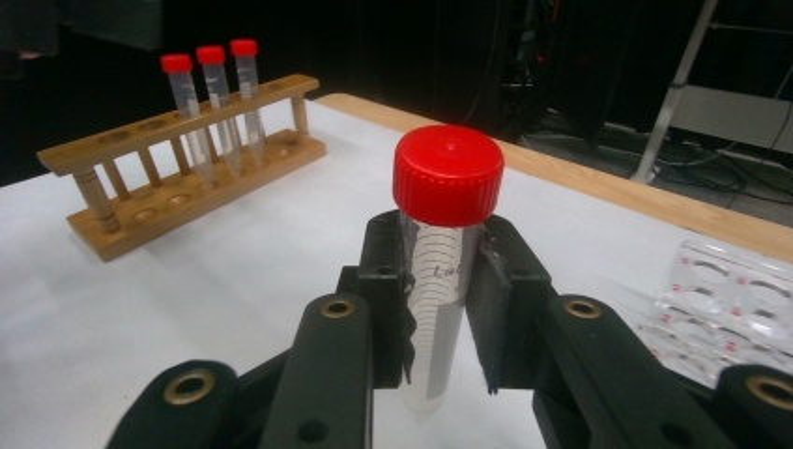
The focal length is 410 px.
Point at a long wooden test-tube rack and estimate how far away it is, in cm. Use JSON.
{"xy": [122, 221], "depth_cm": 33.8}
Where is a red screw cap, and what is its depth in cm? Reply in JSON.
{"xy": [176, 62], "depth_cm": 31.8}
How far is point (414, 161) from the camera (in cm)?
6.1
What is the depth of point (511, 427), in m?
0.211
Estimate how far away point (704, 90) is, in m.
1.344
